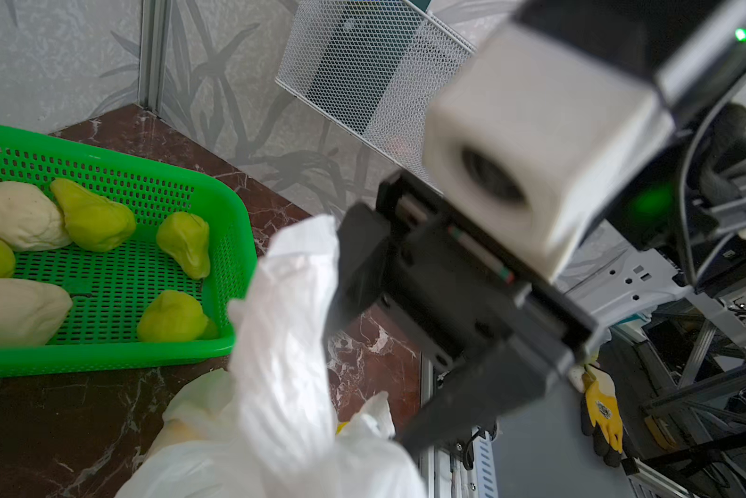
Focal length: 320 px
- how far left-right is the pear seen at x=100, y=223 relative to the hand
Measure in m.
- 0.27 meters left, more or less.
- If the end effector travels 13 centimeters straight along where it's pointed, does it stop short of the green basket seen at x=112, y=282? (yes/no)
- Yes
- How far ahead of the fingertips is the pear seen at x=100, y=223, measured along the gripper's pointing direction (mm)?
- 299 millimeters along the approach axis.
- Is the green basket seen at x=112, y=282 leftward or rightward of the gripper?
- For the green basket seen at x=112, y=282, it's left.
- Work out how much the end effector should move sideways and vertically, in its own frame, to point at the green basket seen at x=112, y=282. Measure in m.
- Go 0.28 meters left and 0.09 meters down.
